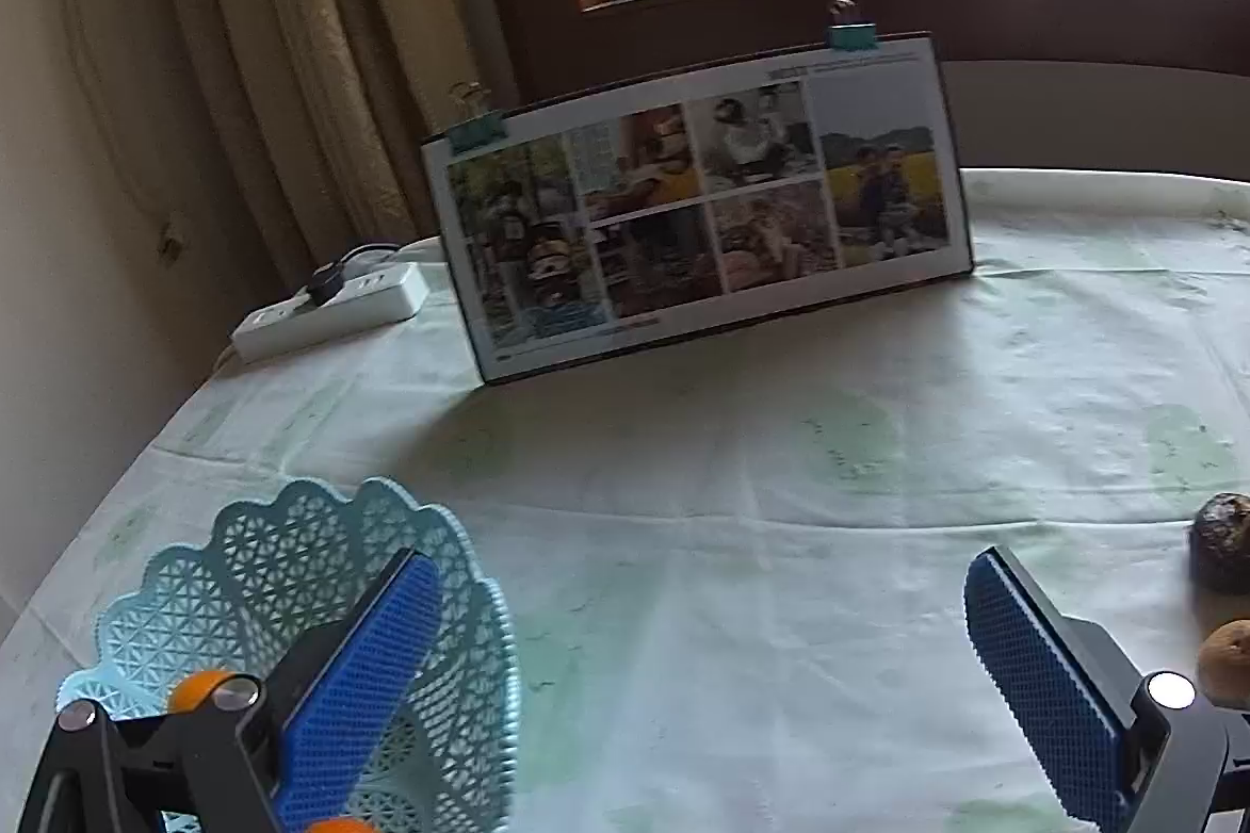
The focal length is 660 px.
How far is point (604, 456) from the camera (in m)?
0.297
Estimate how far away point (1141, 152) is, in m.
0.598
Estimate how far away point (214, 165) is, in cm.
67.7
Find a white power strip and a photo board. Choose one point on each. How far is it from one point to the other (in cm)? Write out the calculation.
White power strip: pixel (333, 313), depth ~ 45.8 cm
Photo board: pixel (695, 206), depth ~ 34.4 cm
Gap across the image ~ 28.9 cm
Depth gap = 45.8 - 34.4 = 11.4 cm
Total distance = sqrt(gap across the image**2 + depth gap**2) = sqrt(28.9**2 + 11.4**2) = 31.1 cm
